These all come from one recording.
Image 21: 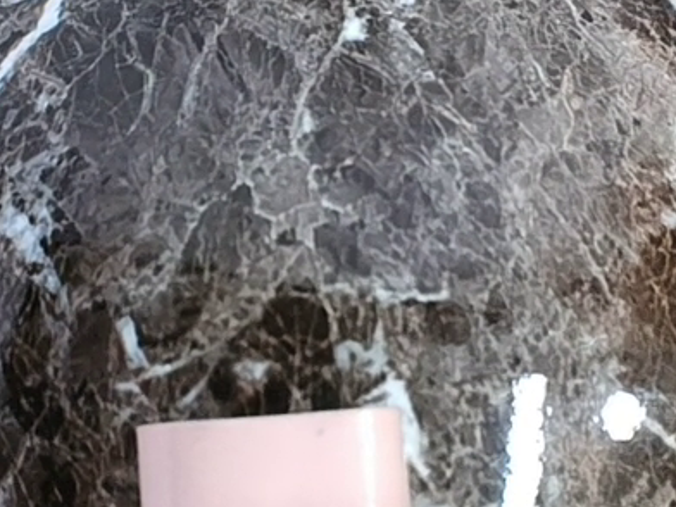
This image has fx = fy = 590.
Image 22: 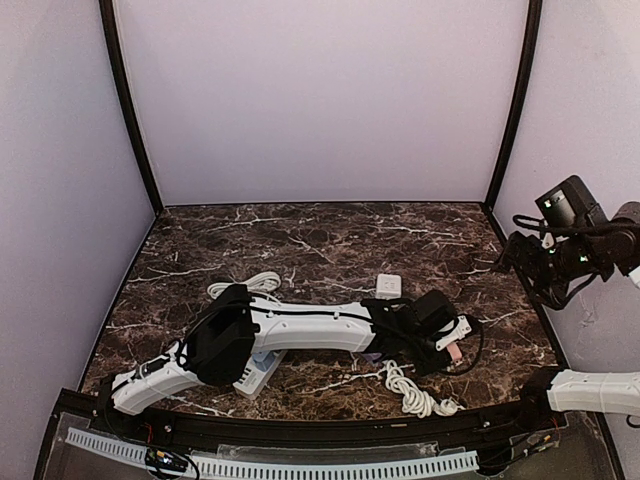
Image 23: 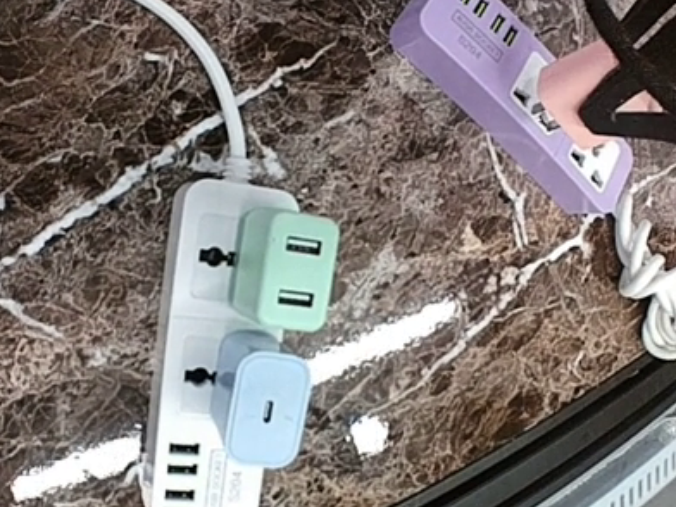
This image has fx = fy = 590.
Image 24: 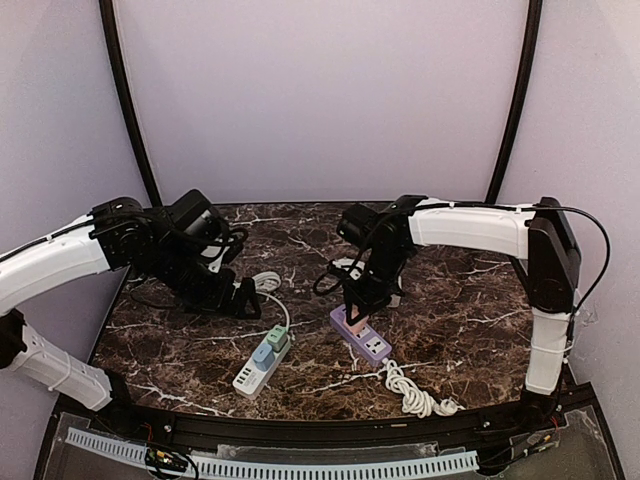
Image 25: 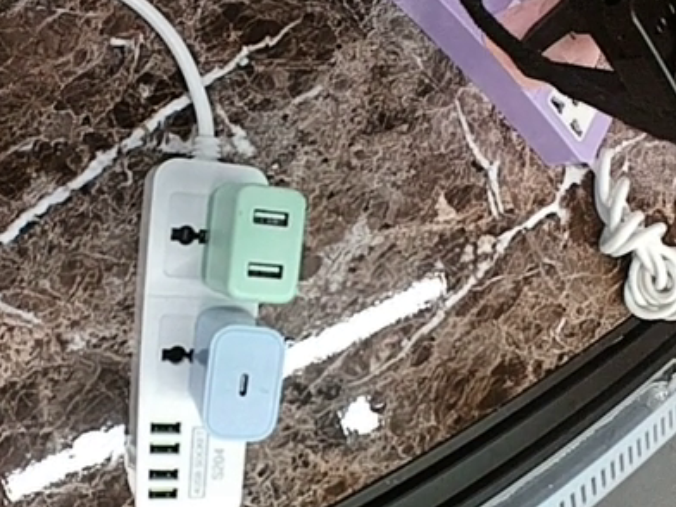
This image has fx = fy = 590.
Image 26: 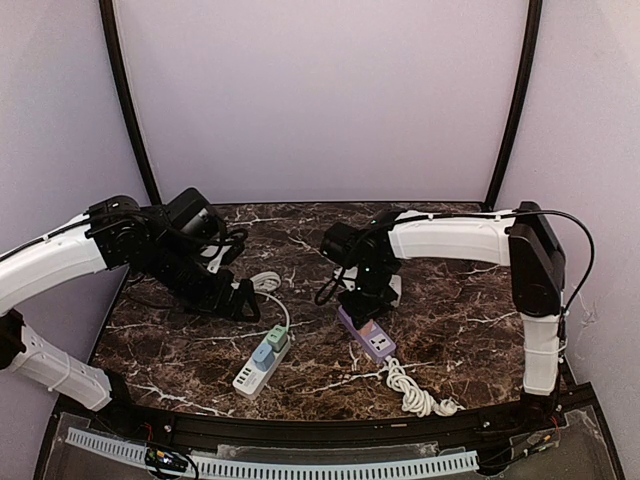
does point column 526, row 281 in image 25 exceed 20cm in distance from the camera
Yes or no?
Yes.
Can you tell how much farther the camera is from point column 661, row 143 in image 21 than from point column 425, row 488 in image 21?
3.1cm.
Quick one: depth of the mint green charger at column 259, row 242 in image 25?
19.9cm.
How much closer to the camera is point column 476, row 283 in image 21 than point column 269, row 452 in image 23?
8.0cm.
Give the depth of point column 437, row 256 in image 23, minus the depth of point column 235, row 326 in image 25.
11.0cm.
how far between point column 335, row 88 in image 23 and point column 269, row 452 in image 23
17.2cm.
